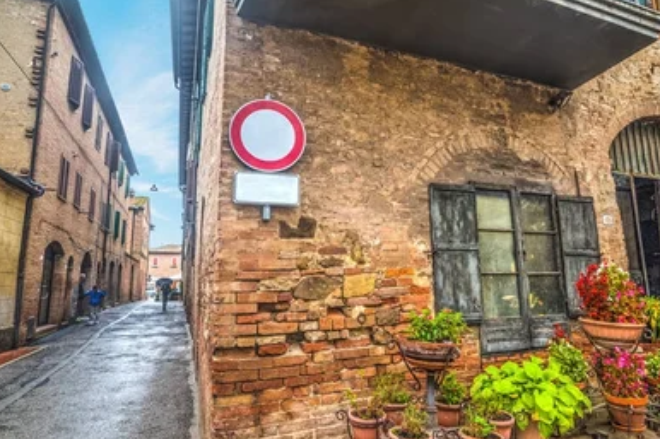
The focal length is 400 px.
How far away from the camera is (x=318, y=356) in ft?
10.8

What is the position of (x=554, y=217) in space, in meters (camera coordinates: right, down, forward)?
(2.59, -0.02, 4.53)

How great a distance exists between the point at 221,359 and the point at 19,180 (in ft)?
28.7

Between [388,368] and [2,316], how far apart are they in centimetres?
940

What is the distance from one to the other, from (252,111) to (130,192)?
94.9ft

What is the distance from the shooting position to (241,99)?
3405 millimetres

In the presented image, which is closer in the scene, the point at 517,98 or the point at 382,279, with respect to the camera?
the point at 382,279

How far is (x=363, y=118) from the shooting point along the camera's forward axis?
3.78 m

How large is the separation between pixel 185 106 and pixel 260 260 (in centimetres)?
968

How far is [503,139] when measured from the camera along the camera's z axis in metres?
4.45

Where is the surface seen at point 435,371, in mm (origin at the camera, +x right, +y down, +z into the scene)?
(760, 1091, 2870)

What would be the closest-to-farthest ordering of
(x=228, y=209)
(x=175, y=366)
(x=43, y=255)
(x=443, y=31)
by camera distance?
(x=228, y=209), (x=443, y=31), (x=175, y=366), (x=43, y=255)

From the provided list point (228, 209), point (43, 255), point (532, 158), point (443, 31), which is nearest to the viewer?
point (228, 209)

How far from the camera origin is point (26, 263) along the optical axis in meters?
9.86

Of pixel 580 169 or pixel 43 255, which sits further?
pixel 43 255

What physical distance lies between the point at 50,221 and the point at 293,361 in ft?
37.0

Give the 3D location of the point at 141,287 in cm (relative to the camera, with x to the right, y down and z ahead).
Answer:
(-1648, 597, 3566)

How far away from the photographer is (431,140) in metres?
4.05

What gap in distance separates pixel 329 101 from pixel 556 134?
118 inches

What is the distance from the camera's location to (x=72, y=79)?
13.0 meters

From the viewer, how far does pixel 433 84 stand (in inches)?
164

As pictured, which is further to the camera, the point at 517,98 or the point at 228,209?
the point at 517,98

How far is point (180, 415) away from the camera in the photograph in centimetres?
495
